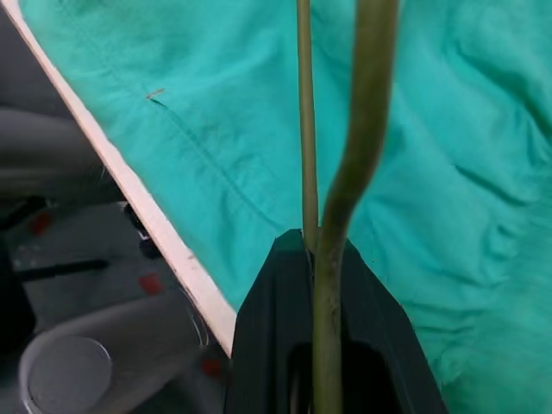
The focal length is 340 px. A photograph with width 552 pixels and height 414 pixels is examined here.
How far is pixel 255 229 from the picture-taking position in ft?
0.472

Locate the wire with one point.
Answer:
[356, 164]

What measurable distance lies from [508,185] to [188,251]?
0.132m

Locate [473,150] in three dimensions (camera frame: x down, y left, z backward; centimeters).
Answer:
(-2.3, -8.0, -13.5)

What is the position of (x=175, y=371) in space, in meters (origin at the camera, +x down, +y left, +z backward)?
(0.162, 0.095, -0.336)

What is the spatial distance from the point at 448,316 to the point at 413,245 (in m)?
0.028

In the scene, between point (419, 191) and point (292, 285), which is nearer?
point (292, 285)

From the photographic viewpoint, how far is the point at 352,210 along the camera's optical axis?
64 millimetres

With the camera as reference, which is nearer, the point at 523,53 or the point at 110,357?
the point at 523,53

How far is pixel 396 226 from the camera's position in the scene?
0.441ft

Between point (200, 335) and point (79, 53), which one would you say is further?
point (200, 335)

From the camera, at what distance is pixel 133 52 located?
16.3 centimetres

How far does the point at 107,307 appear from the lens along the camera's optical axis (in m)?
0.305

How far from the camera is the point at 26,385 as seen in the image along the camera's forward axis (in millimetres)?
233

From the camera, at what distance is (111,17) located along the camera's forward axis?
0.537 feet

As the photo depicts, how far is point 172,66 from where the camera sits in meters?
0.163

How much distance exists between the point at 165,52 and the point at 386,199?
0.124m

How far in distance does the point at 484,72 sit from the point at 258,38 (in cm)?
10.2
